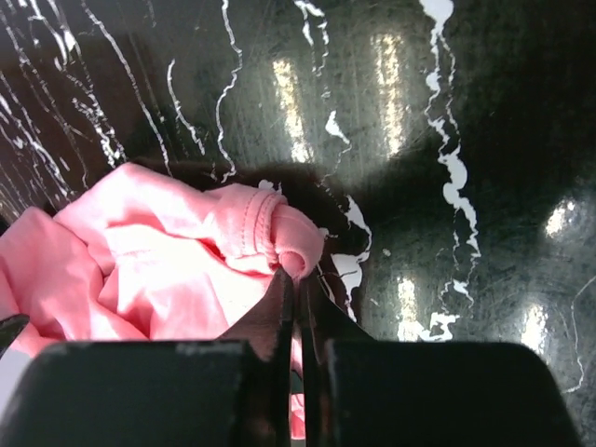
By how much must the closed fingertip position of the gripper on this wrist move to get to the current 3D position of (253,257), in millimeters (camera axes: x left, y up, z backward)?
(19, 7, -7)

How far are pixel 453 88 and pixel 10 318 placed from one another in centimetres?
33.6

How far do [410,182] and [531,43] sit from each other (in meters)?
0.05

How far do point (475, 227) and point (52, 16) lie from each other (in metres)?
0.21

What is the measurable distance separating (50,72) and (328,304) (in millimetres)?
208

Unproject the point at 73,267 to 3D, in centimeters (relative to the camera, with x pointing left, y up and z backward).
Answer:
(18.9, -3.3, -29.9)

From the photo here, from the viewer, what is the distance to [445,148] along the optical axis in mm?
106

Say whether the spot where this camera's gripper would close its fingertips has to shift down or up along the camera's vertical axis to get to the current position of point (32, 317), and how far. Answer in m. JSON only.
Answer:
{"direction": "down", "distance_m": 0.055}

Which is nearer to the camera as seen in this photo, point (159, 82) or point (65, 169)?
point (159, 82)

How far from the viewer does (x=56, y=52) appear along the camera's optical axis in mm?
188

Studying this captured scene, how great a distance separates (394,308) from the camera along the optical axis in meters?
0.15

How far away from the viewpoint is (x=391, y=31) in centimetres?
9.7

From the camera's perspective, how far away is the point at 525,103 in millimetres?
89

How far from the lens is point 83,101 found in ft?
0.65

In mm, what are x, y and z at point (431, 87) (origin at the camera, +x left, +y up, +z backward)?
(-35, 38, -99)

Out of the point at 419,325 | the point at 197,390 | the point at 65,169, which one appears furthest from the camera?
the point at 65,169

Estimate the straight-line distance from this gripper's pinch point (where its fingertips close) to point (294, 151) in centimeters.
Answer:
4.9

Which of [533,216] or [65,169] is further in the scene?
[65,169]

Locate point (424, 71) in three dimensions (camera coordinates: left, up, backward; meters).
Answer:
(-0.033, 0.042, -0.098)

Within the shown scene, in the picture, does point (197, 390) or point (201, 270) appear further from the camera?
point (201, 270)

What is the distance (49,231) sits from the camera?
0.31m

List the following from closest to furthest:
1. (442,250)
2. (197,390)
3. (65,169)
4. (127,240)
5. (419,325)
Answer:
(197,390), (442,250), (419,325), (127,240), (65,169)

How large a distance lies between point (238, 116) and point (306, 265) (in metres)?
0.06

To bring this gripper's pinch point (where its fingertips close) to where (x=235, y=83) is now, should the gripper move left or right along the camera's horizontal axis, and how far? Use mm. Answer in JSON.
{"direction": "left", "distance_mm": 23}

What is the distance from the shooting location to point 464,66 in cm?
9.2

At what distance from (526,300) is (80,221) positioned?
293mm

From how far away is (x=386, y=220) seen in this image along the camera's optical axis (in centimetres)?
13.1
